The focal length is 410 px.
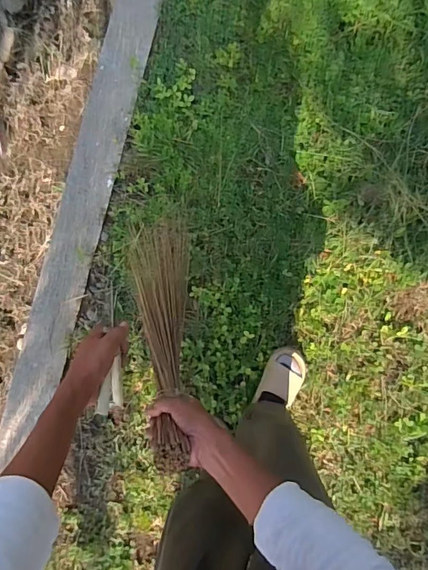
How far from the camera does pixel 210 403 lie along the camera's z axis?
117.2 centimetres

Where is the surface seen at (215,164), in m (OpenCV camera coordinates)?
(0.004, -0.352, 1.204)

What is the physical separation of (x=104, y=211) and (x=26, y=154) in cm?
106.9

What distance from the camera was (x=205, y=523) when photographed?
2.162 feet

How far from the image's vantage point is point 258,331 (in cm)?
118.6

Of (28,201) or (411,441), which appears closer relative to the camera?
(411,441)

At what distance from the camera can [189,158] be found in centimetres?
120.7

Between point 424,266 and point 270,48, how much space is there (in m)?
0.770

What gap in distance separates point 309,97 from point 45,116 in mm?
1407

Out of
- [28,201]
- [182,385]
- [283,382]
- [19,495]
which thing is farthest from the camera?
[28,201]

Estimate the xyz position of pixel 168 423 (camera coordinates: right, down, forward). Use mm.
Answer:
(-60, 181, 535)

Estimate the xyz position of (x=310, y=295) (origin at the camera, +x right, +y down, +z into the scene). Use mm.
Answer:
(275, 31, 1168)

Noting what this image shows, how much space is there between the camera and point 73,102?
2.017m

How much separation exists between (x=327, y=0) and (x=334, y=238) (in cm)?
68.7

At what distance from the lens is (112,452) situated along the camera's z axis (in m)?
1.212

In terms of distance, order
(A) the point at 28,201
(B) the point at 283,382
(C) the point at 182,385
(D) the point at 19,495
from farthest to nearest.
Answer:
(A) the point at 28,201
(C) the point at 182,385
(B) the point at 283,382
(D) the point at 19,495

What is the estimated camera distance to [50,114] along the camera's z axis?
2008 millimetres

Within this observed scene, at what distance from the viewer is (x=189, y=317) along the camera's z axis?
121.7 centimetres

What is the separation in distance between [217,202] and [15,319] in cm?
133.0

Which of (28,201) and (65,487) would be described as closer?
(65,487)

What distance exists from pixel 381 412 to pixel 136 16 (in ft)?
4.427

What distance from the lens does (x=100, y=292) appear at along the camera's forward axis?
1.224 metres

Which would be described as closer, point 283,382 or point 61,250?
point 283,382
